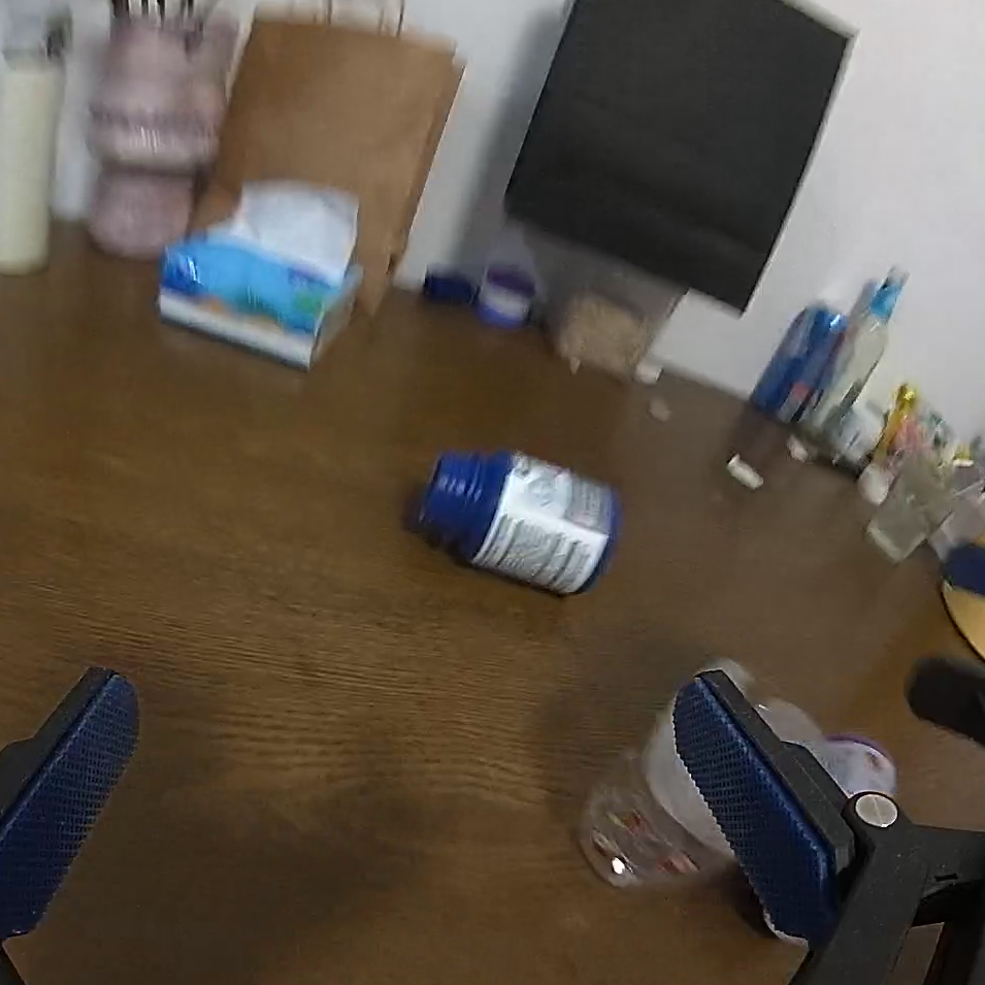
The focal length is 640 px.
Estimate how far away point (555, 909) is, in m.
0.208
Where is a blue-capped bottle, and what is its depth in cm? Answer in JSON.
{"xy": [514, 515], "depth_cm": 31.8}
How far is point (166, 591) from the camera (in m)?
0.279
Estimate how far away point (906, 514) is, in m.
0.525
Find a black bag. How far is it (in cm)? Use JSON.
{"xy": [686, 96], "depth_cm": 44.2}
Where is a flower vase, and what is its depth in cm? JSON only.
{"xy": [159, 105], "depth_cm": 45.6}
